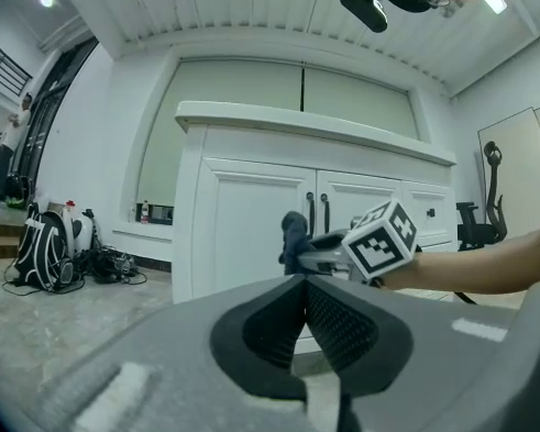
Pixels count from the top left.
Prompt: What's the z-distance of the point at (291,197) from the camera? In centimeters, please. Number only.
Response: 39.0

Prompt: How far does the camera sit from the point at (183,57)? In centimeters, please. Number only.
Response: 159.4

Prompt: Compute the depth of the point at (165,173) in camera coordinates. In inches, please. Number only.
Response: 62.2

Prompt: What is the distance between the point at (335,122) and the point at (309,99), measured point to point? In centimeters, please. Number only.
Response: 167.8

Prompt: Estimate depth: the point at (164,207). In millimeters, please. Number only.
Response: 1570

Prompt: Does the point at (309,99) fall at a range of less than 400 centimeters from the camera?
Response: yes

